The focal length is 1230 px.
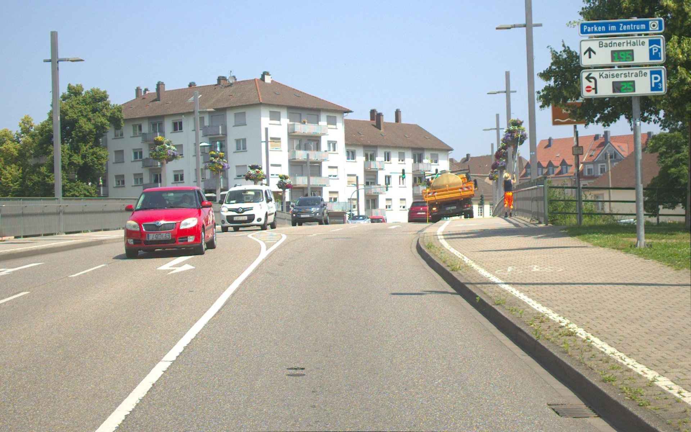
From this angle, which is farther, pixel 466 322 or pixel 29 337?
pixel 466 322

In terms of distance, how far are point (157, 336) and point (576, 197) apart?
79.7ft

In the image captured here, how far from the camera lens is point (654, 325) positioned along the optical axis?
11.8 metres

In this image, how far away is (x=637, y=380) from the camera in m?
8.95

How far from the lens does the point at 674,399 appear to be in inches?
323

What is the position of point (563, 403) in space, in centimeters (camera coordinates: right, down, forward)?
(159, 138, 893)

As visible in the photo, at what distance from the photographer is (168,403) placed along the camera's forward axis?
8.97 metres

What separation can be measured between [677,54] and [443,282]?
898 cm

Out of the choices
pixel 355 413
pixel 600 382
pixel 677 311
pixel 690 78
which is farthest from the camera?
pixel 690 78

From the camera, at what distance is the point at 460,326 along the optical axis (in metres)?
13.6

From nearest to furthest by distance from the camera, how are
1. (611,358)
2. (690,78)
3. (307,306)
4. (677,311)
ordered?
1. (611,358)
2. (677,311)
3. (307,306)
4. (690,78)

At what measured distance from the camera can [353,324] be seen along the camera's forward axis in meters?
13.6

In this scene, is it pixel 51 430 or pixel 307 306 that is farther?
pixel 307 306

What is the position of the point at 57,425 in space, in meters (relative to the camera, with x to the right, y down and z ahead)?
(-1.85, 1.38, 8.00)

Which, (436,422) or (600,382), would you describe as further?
(600,382)

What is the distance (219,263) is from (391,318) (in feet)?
29.7

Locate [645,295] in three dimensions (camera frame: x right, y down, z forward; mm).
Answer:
(3592, 992, 14671)

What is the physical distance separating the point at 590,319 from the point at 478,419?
454 centimetres

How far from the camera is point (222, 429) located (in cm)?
799

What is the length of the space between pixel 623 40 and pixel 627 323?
1641 centimetres

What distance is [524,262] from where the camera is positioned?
2053 centimetres

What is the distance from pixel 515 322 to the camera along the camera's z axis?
13024 millimetres

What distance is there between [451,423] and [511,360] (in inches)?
110
